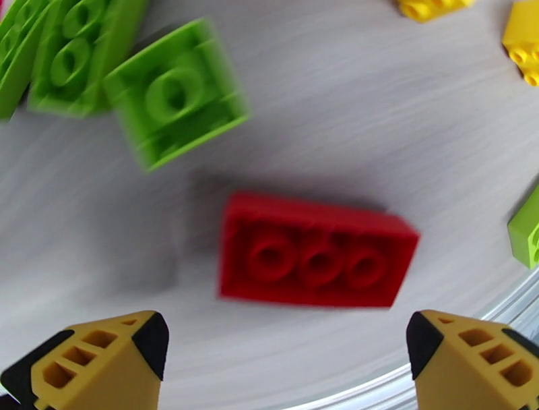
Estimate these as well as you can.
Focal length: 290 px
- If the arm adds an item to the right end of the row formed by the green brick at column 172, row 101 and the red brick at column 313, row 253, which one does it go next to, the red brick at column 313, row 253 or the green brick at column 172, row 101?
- The red brick.
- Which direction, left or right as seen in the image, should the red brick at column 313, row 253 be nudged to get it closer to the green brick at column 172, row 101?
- Left.
